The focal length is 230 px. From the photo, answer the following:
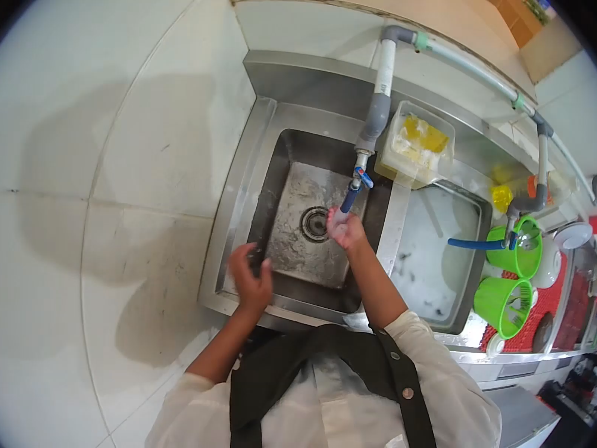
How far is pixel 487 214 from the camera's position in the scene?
54.7cm

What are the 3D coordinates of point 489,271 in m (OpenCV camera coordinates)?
(0.581, 0.126, 0.501)

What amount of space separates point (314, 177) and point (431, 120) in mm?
478

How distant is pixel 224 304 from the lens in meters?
0.53

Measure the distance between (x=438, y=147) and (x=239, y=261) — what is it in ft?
1.57

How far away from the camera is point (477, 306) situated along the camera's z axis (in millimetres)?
480

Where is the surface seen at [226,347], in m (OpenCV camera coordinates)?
(-0.131, 0.222, 0.357)

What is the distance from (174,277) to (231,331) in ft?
0.50

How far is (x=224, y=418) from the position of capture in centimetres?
15.1

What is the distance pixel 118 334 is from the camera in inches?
9.15

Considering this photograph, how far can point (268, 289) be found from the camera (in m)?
0.41

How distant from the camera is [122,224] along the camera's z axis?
0.752ft

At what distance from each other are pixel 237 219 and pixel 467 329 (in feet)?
2.40

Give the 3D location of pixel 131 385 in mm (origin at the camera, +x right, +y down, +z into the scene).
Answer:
(-307, 289, 254)

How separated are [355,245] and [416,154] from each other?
244 millimetres

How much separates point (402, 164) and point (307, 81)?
276mm

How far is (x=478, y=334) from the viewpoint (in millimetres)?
494

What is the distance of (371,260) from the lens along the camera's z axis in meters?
0.47
